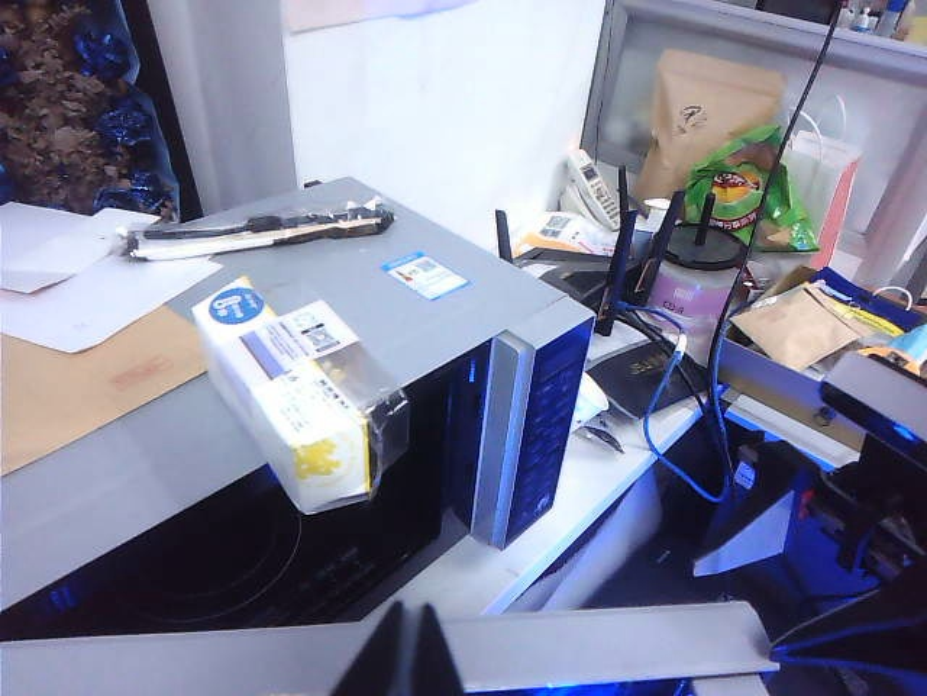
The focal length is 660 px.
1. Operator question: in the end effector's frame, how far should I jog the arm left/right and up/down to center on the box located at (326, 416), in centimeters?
Left by 6.5 centimeters and down by 10.3 centimeters
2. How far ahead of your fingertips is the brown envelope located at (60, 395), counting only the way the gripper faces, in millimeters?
265 millimeters
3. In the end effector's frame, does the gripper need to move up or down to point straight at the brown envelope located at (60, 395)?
Down
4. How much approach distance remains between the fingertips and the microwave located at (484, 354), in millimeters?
359 millimeters
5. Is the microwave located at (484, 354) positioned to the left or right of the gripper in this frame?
Right
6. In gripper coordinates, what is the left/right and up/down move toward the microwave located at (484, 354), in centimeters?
Right by 1.2 centimeters and down by 16.0 centimeters
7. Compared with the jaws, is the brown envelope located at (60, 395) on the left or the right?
Left
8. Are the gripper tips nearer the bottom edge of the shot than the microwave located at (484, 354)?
Yes
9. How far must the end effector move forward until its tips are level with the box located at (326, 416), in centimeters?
19.7 centimeters
